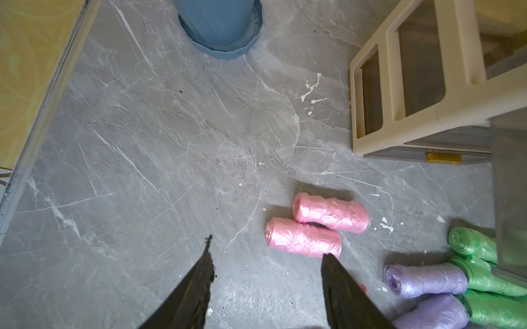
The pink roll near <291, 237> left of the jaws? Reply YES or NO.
NO.
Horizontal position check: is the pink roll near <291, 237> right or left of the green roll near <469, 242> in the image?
left
